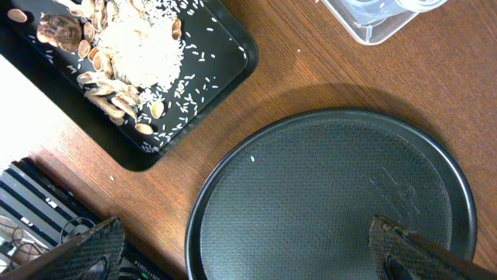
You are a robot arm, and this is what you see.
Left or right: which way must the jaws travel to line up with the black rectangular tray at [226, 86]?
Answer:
left
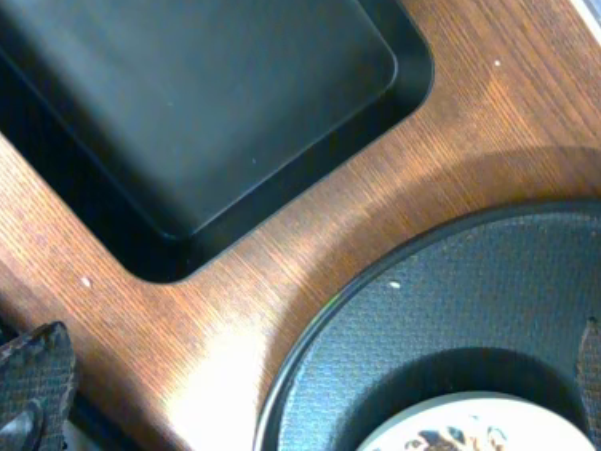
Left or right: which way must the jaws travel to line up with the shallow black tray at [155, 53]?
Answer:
left
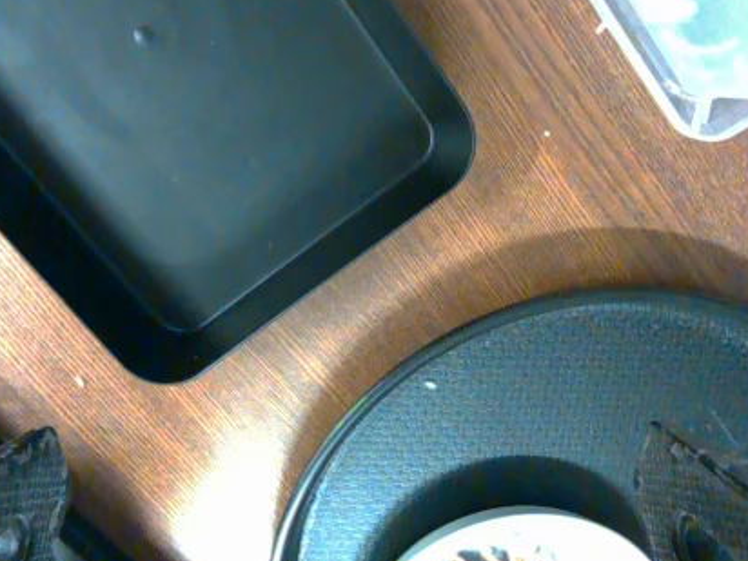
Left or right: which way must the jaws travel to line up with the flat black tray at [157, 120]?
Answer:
left
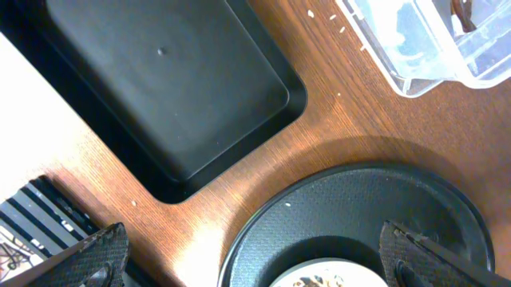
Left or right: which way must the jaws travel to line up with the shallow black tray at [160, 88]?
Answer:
left
